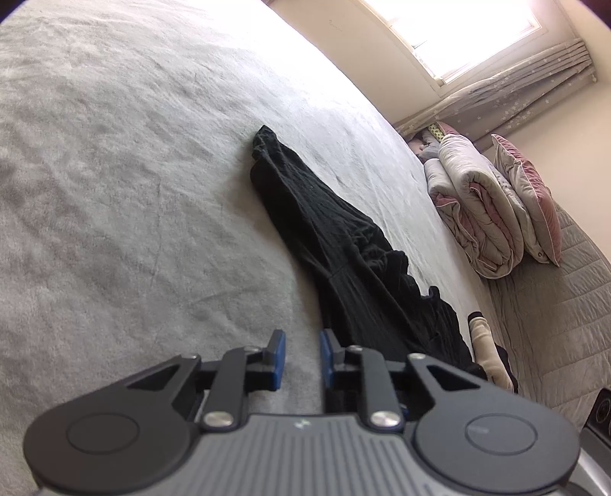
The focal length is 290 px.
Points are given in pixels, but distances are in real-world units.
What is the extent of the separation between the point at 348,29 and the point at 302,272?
7.769 ft

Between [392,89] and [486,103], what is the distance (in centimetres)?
79.6

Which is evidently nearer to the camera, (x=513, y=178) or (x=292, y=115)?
(x=292, y=115)

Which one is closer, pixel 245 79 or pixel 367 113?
pixel 245 79

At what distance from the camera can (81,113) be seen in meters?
0.129

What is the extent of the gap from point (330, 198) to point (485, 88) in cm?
227.5

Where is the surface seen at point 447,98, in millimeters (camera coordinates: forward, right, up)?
(1705, 1132, 1315)

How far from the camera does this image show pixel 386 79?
1.856 m

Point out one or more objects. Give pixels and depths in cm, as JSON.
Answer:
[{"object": "grey bed", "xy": [115, 191], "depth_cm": 13.4}, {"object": "folded duvet", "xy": [477, 214], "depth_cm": 90.3}, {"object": "black garment", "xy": [336, 244], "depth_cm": 27.7}]

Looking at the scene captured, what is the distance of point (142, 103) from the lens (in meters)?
0.174

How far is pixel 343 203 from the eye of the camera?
1.096 feet

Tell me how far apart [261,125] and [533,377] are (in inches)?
43.38

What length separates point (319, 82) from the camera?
63.9 centimetres

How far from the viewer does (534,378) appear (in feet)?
2.291

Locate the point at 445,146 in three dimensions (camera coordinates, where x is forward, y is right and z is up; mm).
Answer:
(1124, 671, 572)

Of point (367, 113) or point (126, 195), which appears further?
point (367, 113)

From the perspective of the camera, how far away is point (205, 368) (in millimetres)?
91

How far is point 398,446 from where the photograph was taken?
51 millimetres
